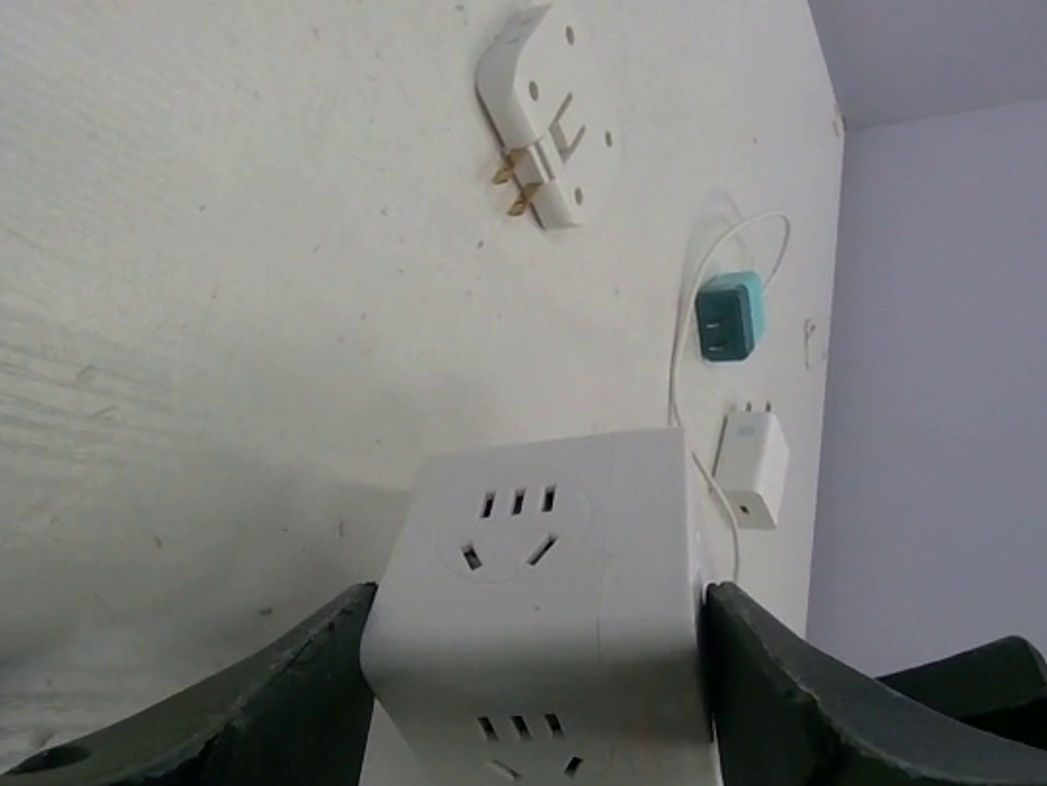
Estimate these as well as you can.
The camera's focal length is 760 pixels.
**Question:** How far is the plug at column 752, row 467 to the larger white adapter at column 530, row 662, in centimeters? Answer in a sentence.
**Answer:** Between the plug at column 752, row 467 and the larger white adapter at column 530, row 662, the distance is 34.4 centimeters.

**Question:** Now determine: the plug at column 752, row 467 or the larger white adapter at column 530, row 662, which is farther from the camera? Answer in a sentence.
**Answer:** Of the pair the plug at column 752, row 467 and the larger white adapter at column 530, row 662, the one farther out is the plug.

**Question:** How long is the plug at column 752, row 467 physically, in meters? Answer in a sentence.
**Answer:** The real-world length of the plug at column 752, row 467 comes to approximately 0.072 meters.

